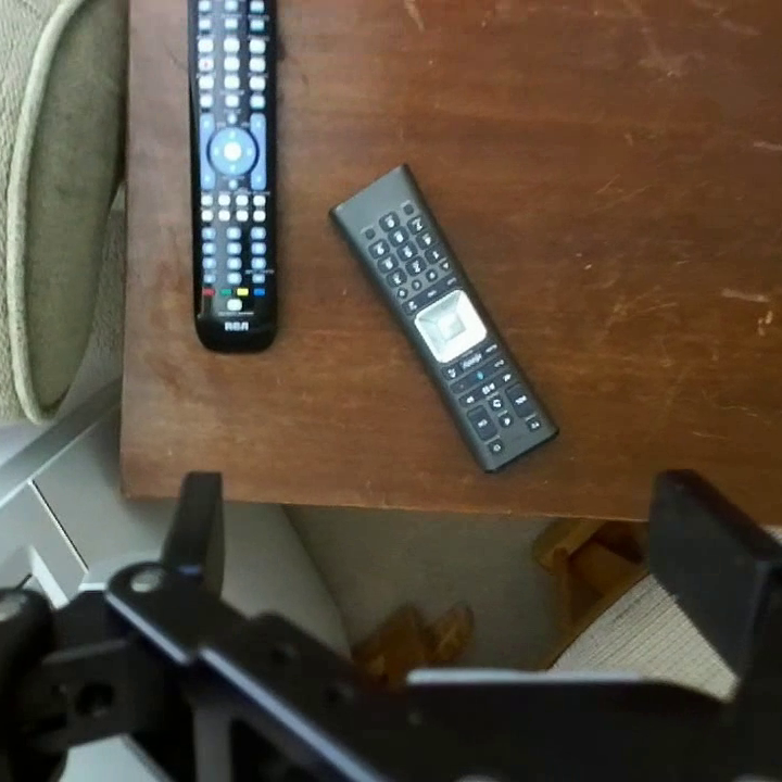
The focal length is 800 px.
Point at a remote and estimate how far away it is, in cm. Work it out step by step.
Position in the image: (383, 218)
Endpoints: (367, 188), (520, 455)
Span in the image = √((520 - 367)² + (455 - 188)²) = 308 px
Physical span ≈ 18.1 cm
Distance = focal length · physical span / span in the image = 800 · 18.1 / 308 = 47.0 cm
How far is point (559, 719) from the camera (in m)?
0.089
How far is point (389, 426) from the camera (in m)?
0.497
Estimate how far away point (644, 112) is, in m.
0.467
